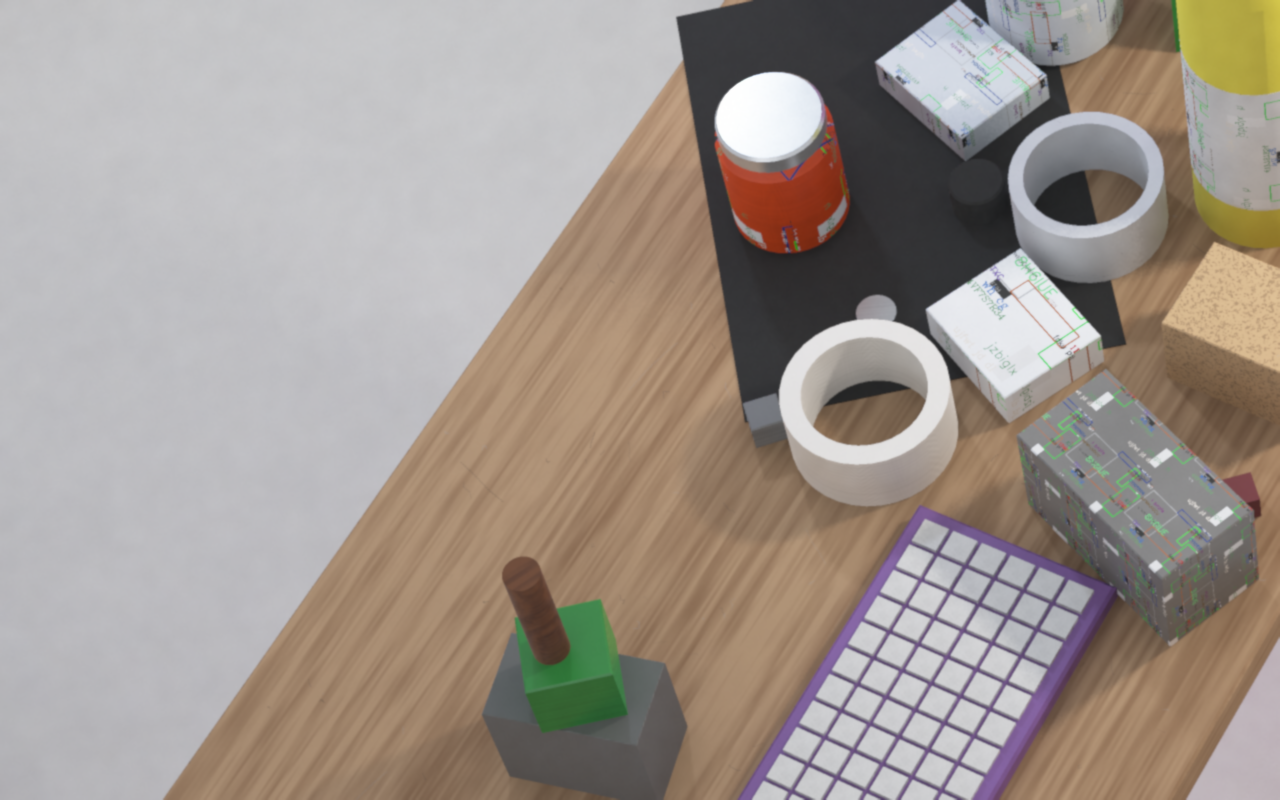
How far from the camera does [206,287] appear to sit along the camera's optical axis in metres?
3.612

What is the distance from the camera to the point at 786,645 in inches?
87.46

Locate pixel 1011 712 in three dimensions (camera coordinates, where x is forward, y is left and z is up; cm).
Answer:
(215.3, -21.0, -17.7)

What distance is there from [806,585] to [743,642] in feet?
0.169

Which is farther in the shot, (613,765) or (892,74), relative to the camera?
(892,74)

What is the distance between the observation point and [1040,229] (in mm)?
2289

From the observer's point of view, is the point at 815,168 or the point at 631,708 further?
the point at 815,168

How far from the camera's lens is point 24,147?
3.744 m

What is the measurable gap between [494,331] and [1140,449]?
440 mm

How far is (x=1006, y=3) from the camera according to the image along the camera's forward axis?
2.368 meters

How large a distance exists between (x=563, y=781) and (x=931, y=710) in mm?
215

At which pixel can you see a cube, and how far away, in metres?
[578,675], 2.087 metres

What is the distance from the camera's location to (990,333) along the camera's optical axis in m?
2.277

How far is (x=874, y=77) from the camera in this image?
243.1cm

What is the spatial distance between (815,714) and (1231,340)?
32.5cm

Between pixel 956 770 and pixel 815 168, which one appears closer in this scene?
pixel 956 770

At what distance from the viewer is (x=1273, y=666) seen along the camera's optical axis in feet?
10.501

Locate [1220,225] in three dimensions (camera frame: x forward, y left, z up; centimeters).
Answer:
(231.1, -35.2, 10.6)
